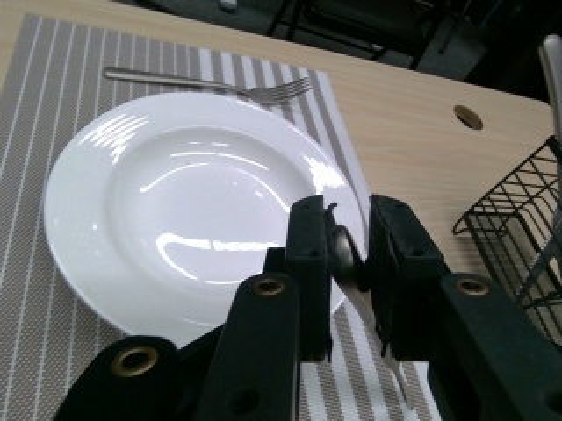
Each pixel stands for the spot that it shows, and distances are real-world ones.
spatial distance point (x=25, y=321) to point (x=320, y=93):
13.5 in
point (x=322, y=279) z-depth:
3.0 in
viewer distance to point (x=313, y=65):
18.2 in
